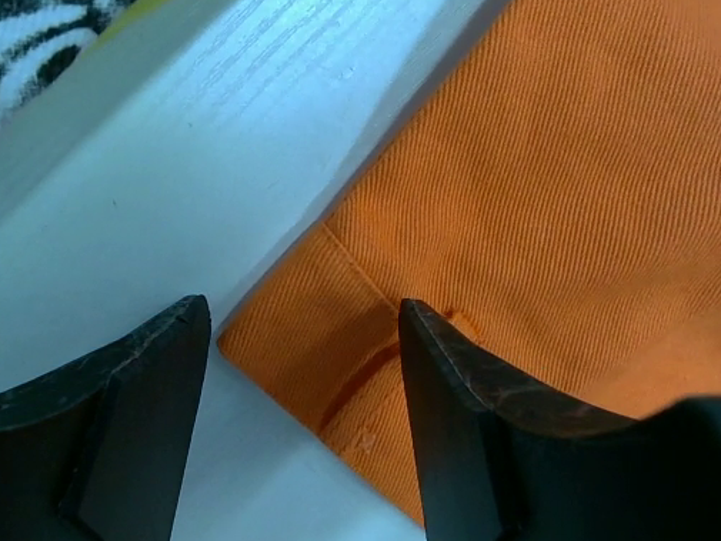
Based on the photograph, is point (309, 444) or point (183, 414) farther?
point (309, 444)

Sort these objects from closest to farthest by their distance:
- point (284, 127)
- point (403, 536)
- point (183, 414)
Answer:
point (183, 414) < point (284, 127) < point (403, 536)

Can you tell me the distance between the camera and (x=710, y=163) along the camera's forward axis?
0.491 ft

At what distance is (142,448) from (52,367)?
6.4cm

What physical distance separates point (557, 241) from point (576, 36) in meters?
0.053

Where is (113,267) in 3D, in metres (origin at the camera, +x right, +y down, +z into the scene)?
(-0.065, -0.001, 0.143)

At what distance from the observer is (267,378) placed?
0.162 m

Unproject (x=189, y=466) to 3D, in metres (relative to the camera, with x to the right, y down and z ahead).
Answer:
(-0.050, 0.057, 0.162)

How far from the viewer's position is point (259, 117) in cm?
14.5

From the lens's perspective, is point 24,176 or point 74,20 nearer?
point 74,20

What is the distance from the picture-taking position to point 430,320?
0.126 metres

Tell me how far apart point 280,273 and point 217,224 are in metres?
0.022

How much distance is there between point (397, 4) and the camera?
14.8 cm

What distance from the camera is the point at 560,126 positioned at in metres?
0.147

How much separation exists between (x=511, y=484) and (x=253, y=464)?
0.395 feet

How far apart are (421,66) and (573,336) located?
0.092 metres

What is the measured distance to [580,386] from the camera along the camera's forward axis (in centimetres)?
18.2

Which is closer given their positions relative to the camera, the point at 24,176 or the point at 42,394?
the point at 42,394

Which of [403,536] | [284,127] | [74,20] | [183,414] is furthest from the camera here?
[403,536]

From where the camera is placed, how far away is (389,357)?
0.556 feet

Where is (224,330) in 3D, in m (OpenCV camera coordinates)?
(-0.038, 0.017, 0.156)

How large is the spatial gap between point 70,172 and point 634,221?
5.78 inches

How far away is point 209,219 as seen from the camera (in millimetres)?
147
